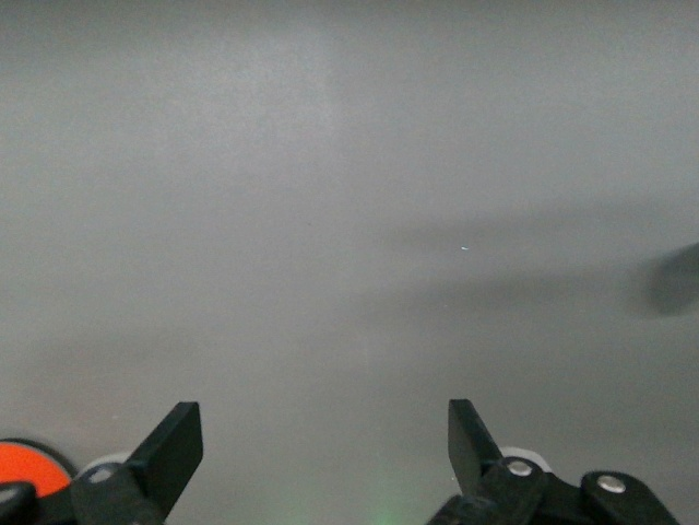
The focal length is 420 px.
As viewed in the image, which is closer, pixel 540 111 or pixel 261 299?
pixel 540 111

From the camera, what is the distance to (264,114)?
1.605 ft

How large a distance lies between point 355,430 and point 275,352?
0.163 meters

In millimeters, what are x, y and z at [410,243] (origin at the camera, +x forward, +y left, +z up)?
(526, -71, 30)

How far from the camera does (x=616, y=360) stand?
55.9cm

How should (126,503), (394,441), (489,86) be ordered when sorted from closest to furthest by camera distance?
(126,503) → (489,86) → (394,441)

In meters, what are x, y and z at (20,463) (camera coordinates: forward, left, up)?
(0.631, 0.499, -0.294)

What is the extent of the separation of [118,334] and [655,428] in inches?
29.81

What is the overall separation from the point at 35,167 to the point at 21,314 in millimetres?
207

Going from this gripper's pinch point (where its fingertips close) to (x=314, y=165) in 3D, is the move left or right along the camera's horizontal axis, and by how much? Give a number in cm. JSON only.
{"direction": "left", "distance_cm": 3.6}

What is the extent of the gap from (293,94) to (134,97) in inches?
7.34

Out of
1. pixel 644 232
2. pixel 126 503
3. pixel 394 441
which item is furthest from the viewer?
pixel 394 441

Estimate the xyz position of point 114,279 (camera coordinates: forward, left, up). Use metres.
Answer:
(0.556, 0.316, -0.016)

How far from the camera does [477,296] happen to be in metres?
0.542

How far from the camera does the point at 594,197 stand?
1.642ft

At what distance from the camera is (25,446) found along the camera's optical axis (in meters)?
0.630

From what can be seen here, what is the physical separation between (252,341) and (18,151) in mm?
371

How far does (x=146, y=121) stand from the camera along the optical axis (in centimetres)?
49.7

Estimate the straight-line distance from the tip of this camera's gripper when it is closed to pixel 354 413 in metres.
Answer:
0.458

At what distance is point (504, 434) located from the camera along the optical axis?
59.8cm

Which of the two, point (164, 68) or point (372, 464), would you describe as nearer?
point (164, 68)

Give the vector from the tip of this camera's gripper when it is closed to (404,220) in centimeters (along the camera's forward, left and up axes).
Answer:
(35.4, -7.3, 11.9)

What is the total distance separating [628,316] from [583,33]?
34.5 centimetres

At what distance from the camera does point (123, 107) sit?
0.493m

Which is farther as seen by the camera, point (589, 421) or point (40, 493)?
point (40, 493)

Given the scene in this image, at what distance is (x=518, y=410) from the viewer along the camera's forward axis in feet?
1.924

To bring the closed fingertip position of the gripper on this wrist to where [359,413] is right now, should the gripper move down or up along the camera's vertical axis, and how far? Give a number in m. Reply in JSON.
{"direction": "down", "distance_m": 0.145}
